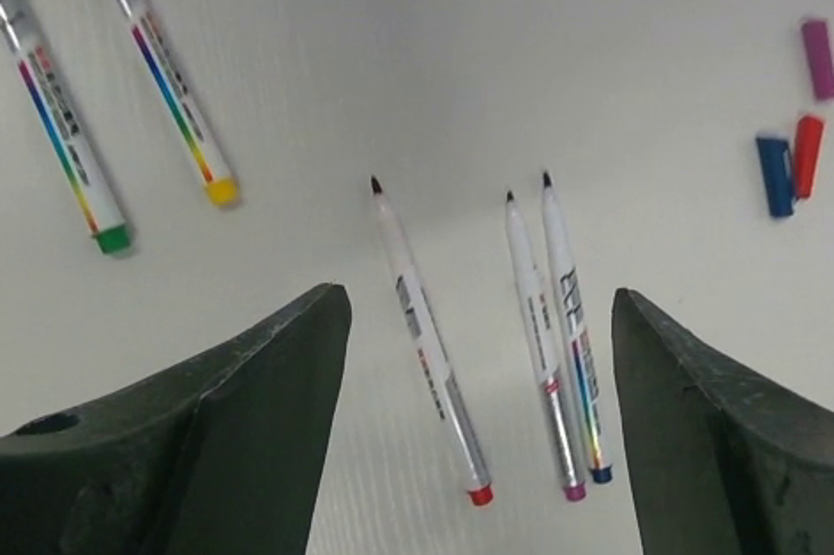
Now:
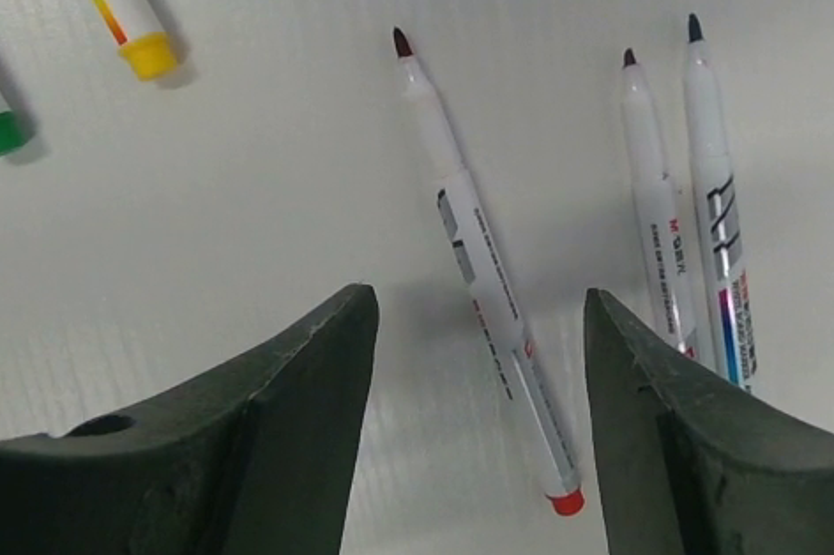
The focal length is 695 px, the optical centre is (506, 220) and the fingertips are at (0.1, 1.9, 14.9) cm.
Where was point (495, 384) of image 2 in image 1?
[431, 408]
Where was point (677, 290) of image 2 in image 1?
[545, 341]
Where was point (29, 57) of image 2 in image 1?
[139, 190]
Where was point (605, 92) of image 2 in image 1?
[496, 217]
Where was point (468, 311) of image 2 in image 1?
[413, 357]
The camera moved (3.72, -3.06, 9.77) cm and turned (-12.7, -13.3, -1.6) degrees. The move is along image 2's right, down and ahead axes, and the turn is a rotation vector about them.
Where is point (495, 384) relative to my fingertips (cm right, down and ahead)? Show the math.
Match in image 1: (431, 408)
Lens distortion: small
Without the rotation = (431, 408) rotated by (12.7, 13.3, 1.6) degrees = (591, 249)
Parallax in y = 249 − 384 = -135 px
Pixels from centre = 249 − 220 = 29 px
Depth = (focal length × move down − pixels from centre × move ahead) / parallax = (695 × (-3.06) − 29 × 9.77) / (-135) = (-2126.7 − 283.33) / (-135) = -2410.03 / (-135) = 17.9 cm
Right of the camera = (x − centre x) × depth / focal length = (495 − 506) × 17.9 / 695 = -0.3 cm
Down from the camera = (y − centre y) × depth / focal length = (384 − 220) × 17.9 / 695 = 4.2 cm
From the fingertips = (right, down, depth) − fingertips = (-0.3, 4.2, 17.9) − (0.1, 1.9, 14.9) = (-0.4, 2.3, 3.0) cm
Is that point where the fingertips would close? no
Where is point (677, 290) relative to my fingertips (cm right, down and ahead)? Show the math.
Match in image 1: (545, 341)
Lens distortion: small
Without the rotation = (545, 341) rotated by (12.7, 13.3, 1.6) degrees = (710, 190)
Parallax in y = 190 − 290 = -100 px
Pixels from centre = 190 − 220 = -30 px
Depth = (focal length × move down − pixels from centre × move ahead) / parallax = (695 × (-3.06) − (-30) × 9.77) / (-100) = (-2126.7 − (-293.1)) / (-100) = -1833.6 / (-100) = 18.3 cm
Right of the camera = (x − centre x) × depth / focal length = (677 − 506) × 18.3 / 695 = 4.5 cm
Down from the camera = (y − centre y) × depth / focal length = (290 − 220) × 18.3 / 695 = 1.8 cm
From the fingertips = (right, down, depth) − fingertips = (4.5, 1.8, 18.3) − (0.1, 1.9, 14.9) = (4.4, -0.1, 3.4) cm
Is that point where the fingertips would close? no
